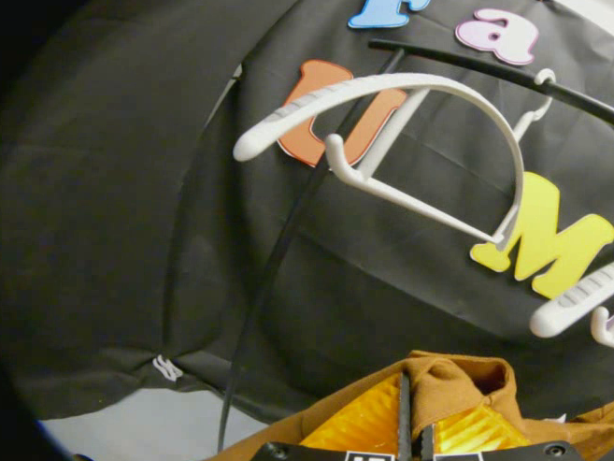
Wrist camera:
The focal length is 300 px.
Let me know the depth of the brown garment seen at [458, 388]. (Unit: cm) No need to be exact. Return JSON. -> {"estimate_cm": 10}
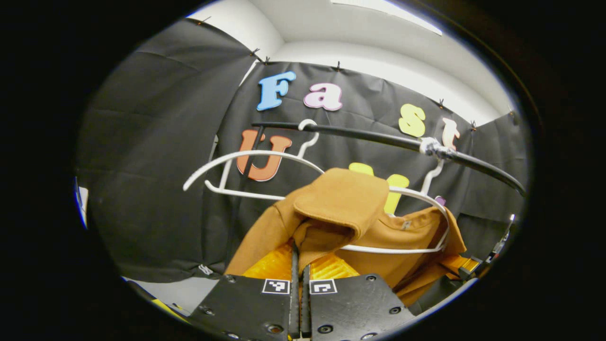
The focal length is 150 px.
Let me know the depth of the black rail seen at [378, 138]. (Unit: cm) No need to be exact. Return JSON. -> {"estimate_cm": 20}
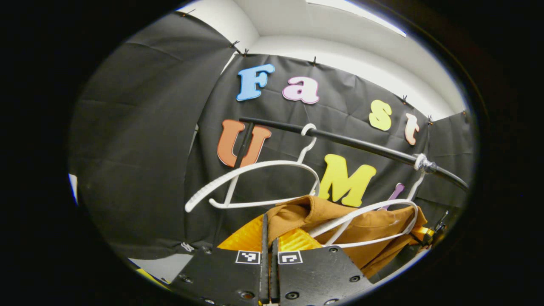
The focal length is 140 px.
Let me know the depth of the black rail seen at [365, 147]. (Unit: cm) No need to be exact. Return JSON. -> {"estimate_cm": 19}
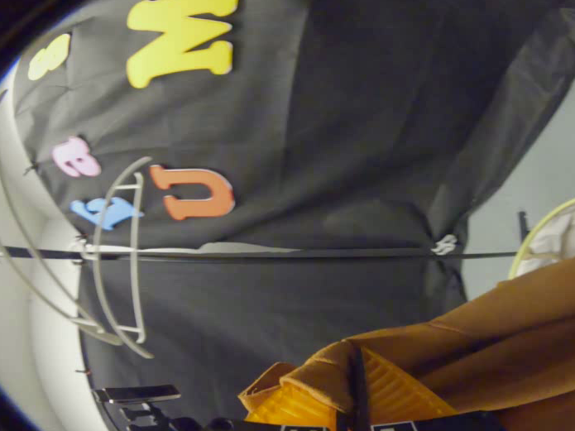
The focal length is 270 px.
Let me know the depth of the black rail seen at [265, 257]. (Unit: cm) No need to be exact. Return JSON. -> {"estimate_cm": 91}
